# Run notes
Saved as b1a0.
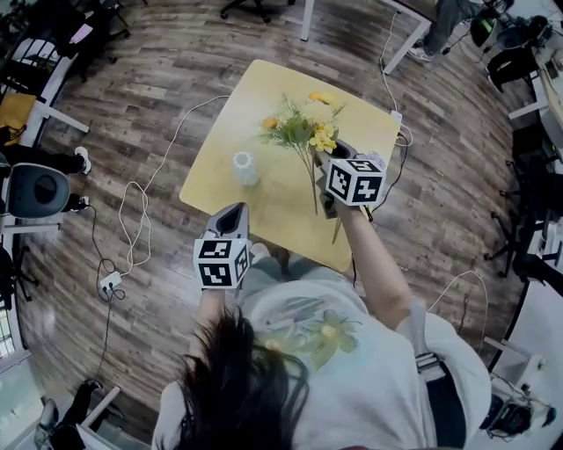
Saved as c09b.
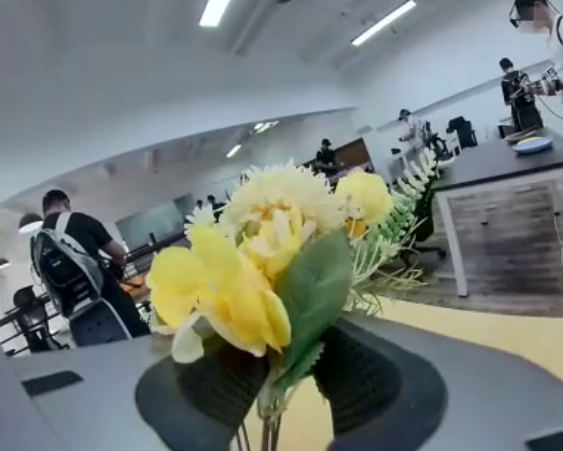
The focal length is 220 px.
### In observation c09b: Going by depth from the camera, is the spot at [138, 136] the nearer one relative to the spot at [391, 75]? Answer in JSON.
{"estimate": true}

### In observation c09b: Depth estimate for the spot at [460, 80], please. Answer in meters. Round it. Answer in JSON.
{"estimate_m": 3.1}

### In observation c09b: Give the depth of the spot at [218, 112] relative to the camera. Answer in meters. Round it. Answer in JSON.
{"estimate_m": 3.2}

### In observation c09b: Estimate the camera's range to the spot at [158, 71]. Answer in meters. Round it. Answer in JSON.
{"estimate_m": 2.6}

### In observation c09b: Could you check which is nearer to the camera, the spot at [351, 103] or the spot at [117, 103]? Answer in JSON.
{"estimate": "spot at [117, 103]"}

